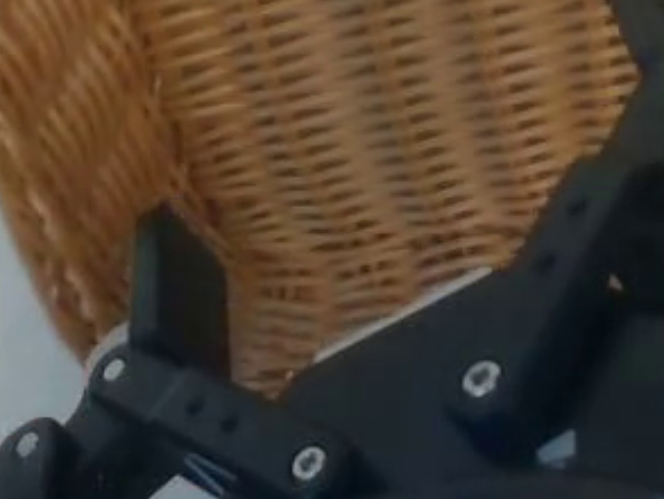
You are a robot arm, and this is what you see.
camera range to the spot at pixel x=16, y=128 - 31.1cm
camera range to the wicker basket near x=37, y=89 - 31.8cm
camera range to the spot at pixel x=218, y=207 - 37.5cm
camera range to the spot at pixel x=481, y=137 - 35.9cm
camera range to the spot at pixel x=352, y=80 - 35.1cm
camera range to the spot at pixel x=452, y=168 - 36.5cm
